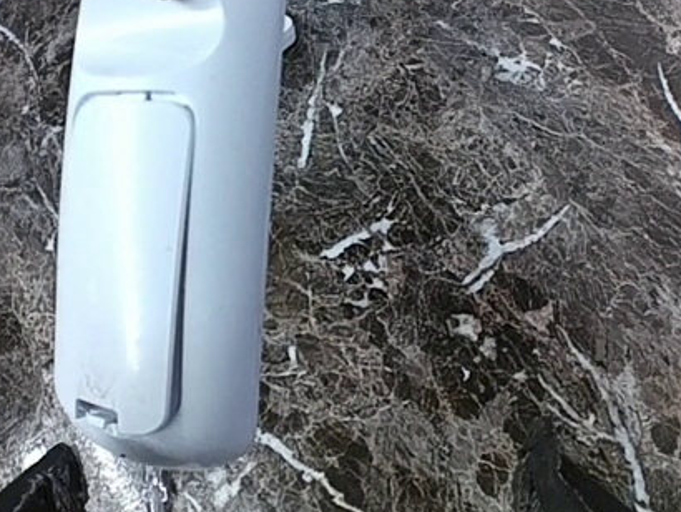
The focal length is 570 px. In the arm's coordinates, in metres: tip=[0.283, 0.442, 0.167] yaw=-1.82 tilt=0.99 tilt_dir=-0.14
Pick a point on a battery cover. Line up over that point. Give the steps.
Battery cover: at (125, 263)
Going straight down, the gripper lands at: (360, 487)
Gap right in the picture ~ -0.027 m
Gap up in the picture ~ 0.036 m
Picture right, in the arm's axes = (cos(yaw), sin(yaw)) = (cos(-1.82), sin(-1.82)) = (-0.247, -0.969)
Picture up, in the arm's axes = (-sin(yaw), cos(yaw)) = (0.969, -0.247)
Move = gap right * picture right + gap up * picture up = -0.027 * (-0.247, -0.969) + 0.036 * (0.969, -0.247) = (0.042, 0.017) m
Goal = tip + move = (0.283, 0.442) + (0.042, 0.017) = (0.325, 0.459) m
Length of the move = sqrt(0.042**2 + 0.017**2) = 0.045 m
Lined up before the move (within 0.02 m)? 0.045 >= 0.02, so no
